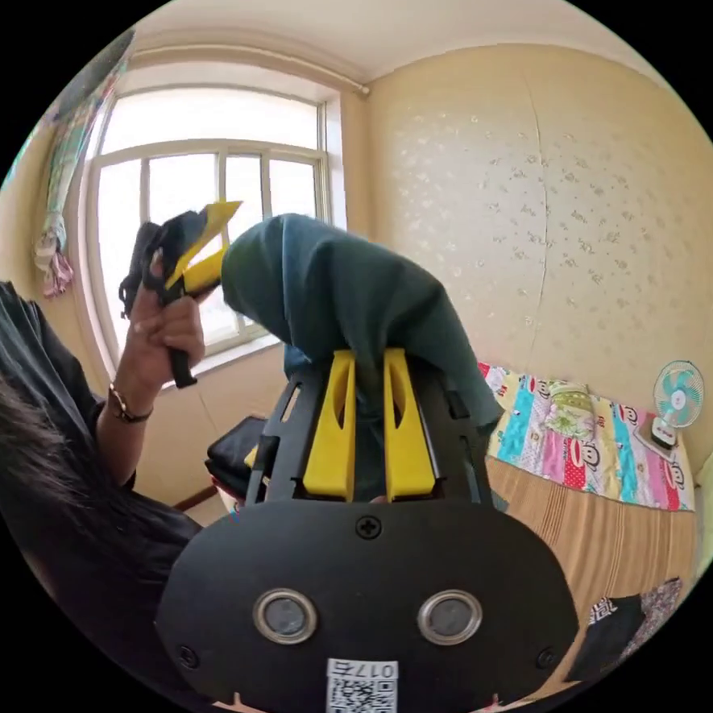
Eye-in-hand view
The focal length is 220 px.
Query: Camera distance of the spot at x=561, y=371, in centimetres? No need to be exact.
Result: The spot at x=561, y=371 sits 106 centimetres from the camera.
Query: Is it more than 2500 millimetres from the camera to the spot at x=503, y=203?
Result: No.
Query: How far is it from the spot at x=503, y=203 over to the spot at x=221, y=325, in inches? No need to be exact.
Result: The distance of the spot at x=503, y=203 from the spot at x=221, y=325 is about 76 inches.
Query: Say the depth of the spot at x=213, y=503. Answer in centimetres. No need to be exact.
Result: Along the camera's viewing axis, the spot at x=213, y=503 is 128 centimetres out.
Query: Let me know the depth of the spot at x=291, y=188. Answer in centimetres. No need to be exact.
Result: In this image, the depth of the spot at x=291, y=188 is roughly 139 centimetres.
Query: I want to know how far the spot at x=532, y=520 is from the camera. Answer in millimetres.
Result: Measured from the camera, the spot at x=532, y=520 is 500 millimetres away.
